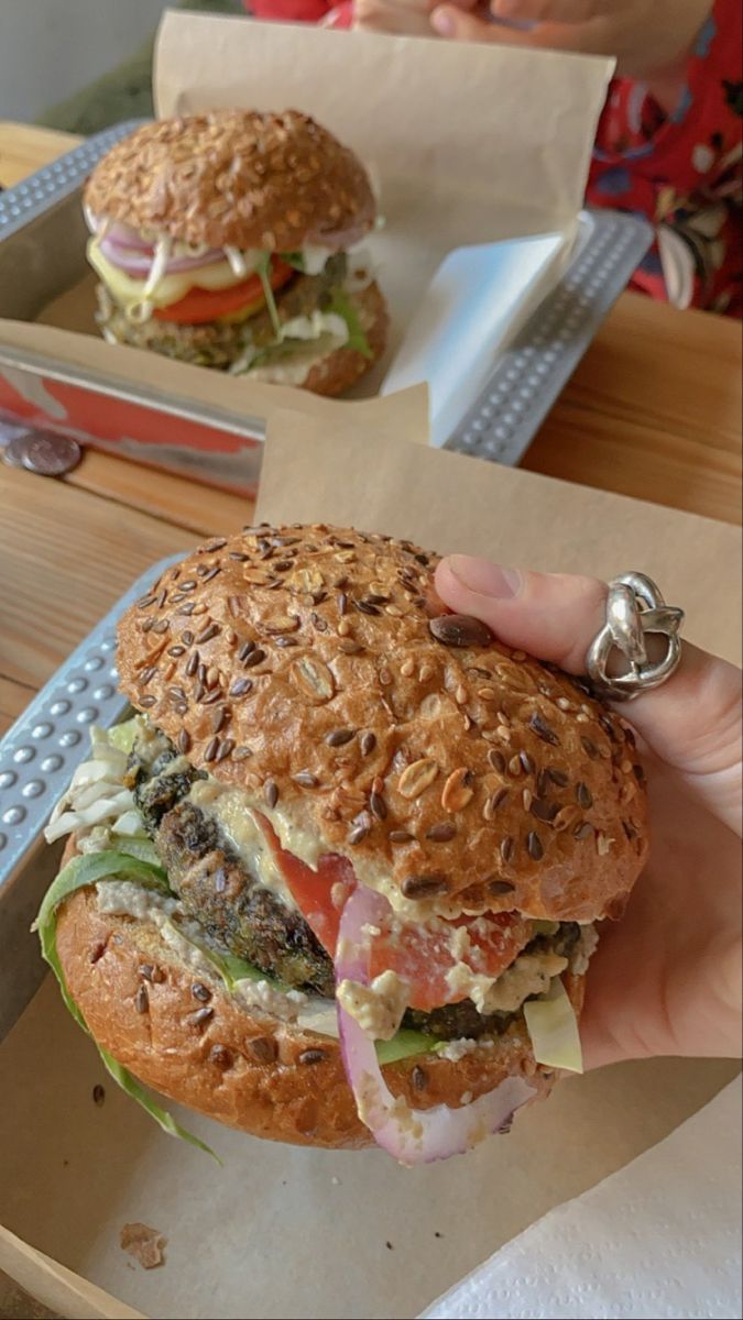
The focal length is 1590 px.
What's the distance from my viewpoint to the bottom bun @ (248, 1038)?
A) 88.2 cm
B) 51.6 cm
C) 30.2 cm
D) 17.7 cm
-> C
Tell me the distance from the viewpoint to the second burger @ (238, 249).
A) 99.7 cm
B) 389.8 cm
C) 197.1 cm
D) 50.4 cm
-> D
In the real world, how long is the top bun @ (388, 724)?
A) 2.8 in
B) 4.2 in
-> B
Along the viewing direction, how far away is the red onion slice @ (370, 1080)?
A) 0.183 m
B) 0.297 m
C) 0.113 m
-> B
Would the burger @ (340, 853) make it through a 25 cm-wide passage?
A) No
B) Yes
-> B
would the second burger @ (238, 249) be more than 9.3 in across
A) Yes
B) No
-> B
